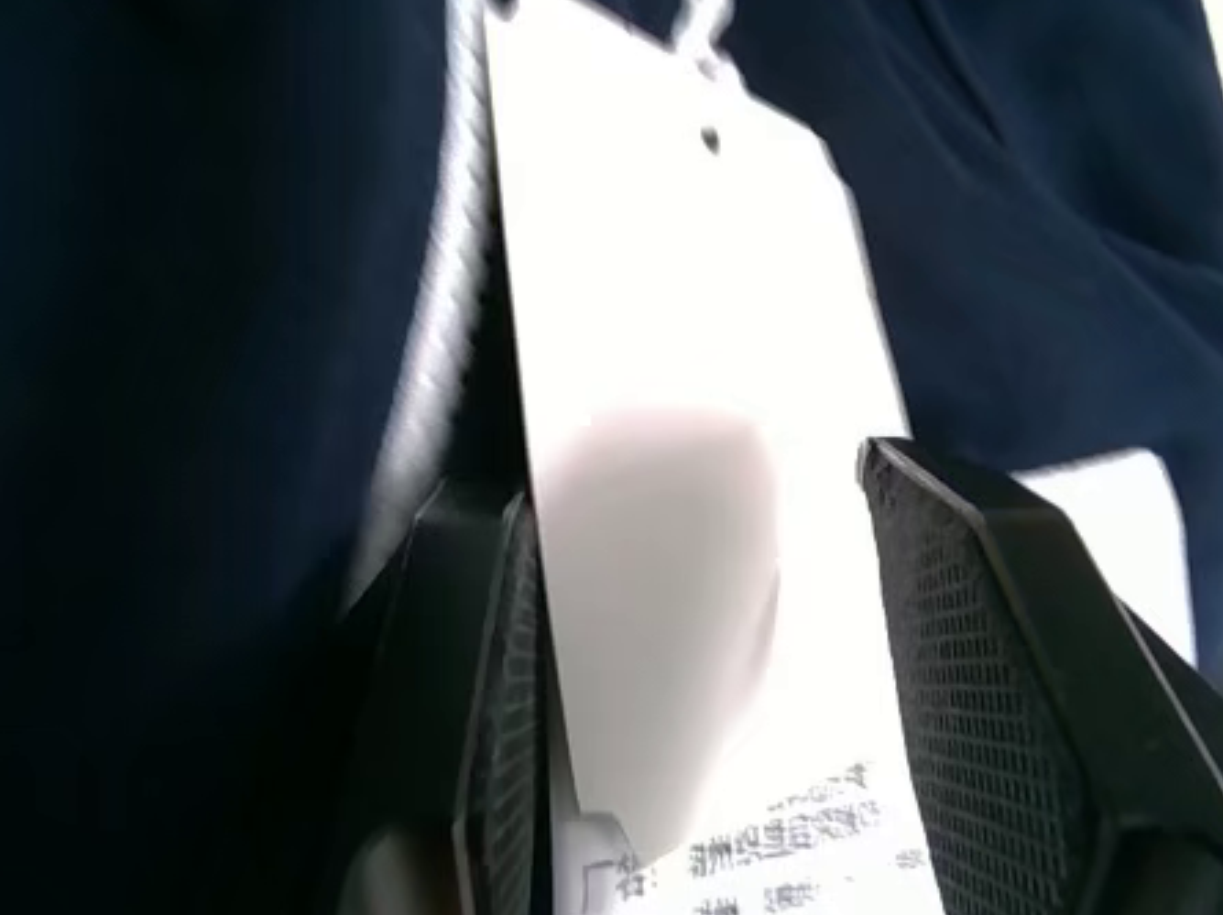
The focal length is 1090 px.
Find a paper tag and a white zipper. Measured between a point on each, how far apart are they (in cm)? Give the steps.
Paper tag: at (704, 366), depth ≈ 10.7 cm
White zipper: at (435, 375), depth ≈ 8.7 cm
Gap in the image plane ≈ 2.3 cm
Depth gap = 10.7 − 8.7 = 2.0 cm
Total distance = √(gap in the image plane² + depth gap²) = √(2.3² + 2.0²) = 3.0 cm
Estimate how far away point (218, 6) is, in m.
0.081
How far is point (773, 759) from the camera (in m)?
0.105
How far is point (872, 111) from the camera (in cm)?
15.1
